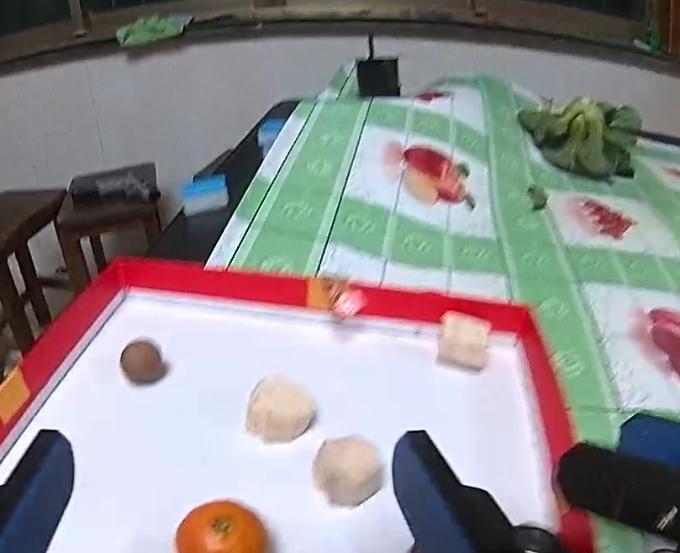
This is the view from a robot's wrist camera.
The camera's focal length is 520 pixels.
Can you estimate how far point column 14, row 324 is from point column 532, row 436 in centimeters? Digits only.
125.6
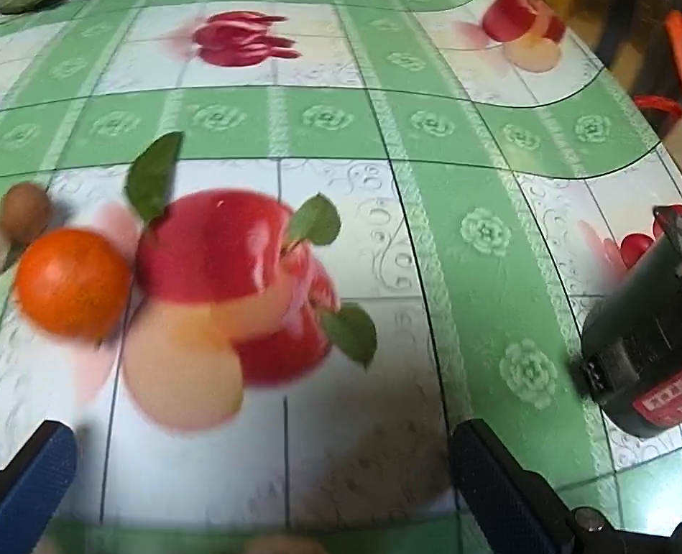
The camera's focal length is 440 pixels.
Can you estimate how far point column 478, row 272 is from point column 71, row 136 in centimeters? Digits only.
18.1
